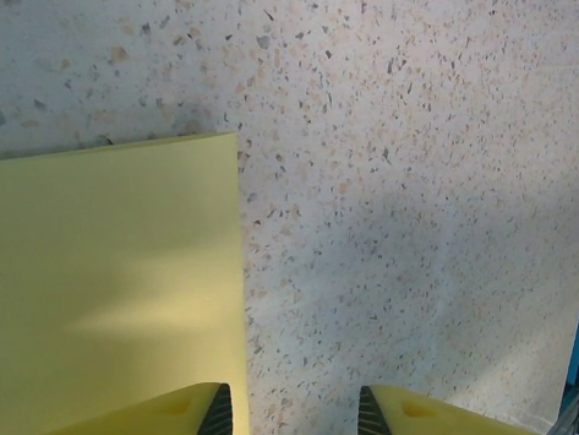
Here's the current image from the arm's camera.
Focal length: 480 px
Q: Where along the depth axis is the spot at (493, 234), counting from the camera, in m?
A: 0.280 m
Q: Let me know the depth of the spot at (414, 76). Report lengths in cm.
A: 18.9 cm
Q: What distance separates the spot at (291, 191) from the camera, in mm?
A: 152 mm
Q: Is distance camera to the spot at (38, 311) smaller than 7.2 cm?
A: nope
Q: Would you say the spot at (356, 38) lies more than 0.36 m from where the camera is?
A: nope
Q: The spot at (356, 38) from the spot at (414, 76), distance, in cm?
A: 4.0 cm
